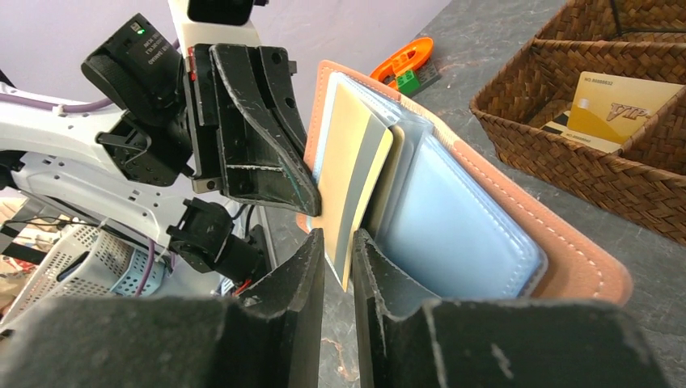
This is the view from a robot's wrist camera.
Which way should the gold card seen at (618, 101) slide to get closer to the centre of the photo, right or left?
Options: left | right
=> left
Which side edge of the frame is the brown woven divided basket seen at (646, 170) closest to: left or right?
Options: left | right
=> right
